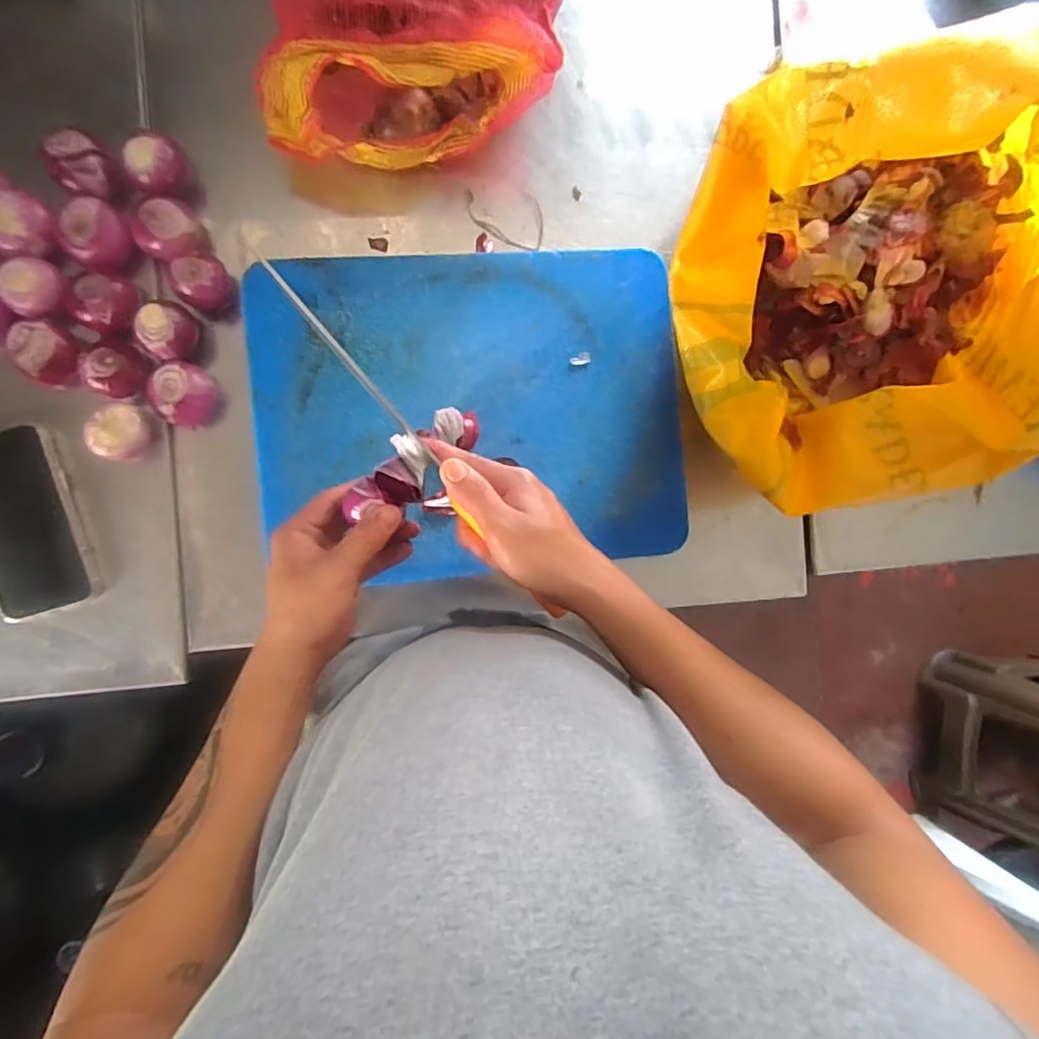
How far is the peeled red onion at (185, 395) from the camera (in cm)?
52.5
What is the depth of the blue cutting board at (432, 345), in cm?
54.9
